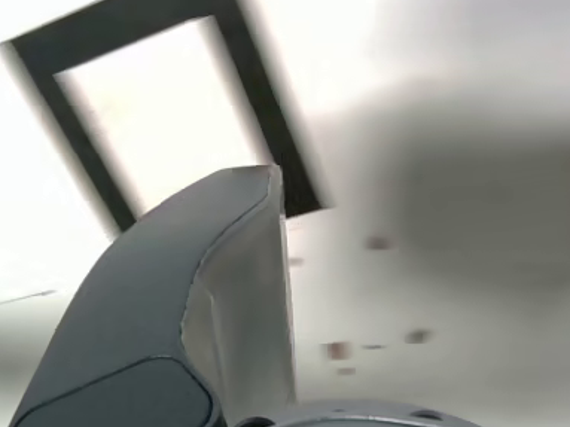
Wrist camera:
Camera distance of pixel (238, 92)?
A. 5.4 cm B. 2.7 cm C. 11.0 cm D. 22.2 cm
D
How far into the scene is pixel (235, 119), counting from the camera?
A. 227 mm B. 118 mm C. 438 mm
A
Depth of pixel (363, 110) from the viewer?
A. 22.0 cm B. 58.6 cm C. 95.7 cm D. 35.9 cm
A
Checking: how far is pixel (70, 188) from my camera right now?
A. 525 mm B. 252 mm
B
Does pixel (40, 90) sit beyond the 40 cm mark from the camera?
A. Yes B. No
B
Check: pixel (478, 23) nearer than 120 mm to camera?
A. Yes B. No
B
